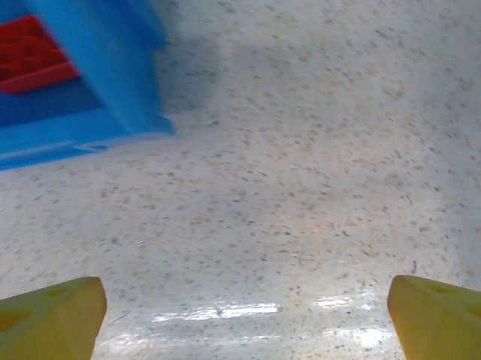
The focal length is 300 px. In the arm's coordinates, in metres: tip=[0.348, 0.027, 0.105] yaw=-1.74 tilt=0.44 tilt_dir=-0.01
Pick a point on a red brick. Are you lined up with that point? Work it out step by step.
Red brick: at (31, 52)
Going straight down, the gripper lands at: (256, 234)
Offset right in the picture ≈ -0.126 m
Offset up in the picture ≈ 0.108 m
Picture right, in the arm's axes = (cos(yaw), sin(yaw)) = (cos(-1.74), sin(-1.74)) = (-0.168, -0.986)
Picture up, in the arm's axes = (-sin(yaw), cos(yaw)) = (0.986, -0.168)
Move = offset right × picture right + offset up × picture up = -0.126 × (-0.168, -0.986) + 0.108 × (0.986, -0.168) = (0.128, 0.106) m
New position = tip + move = (0.348, 0.027) + (0.128, 0.106) = (0.476, 0.133) m
Distance to move = √(0.128² + 0.106²) = 0.166 m
Lined up (within 0.02 m)? 0.166 ≥ 0.02, so no
